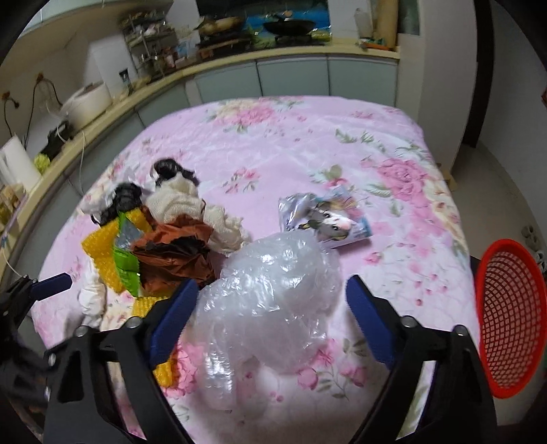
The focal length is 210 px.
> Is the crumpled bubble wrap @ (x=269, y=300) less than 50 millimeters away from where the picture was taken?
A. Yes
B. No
B
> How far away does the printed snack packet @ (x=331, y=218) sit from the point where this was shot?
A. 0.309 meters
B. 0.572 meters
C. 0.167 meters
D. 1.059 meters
C
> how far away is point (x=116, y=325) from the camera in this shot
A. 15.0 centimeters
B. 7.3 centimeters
A
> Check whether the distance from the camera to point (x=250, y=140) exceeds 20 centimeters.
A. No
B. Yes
B
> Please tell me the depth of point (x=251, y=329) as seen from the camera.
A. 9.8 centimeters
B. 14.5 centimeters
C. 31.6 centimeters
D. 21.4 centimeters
A
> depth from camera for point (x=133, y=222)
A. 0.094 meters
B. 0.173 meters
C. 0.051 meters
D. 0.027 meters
B
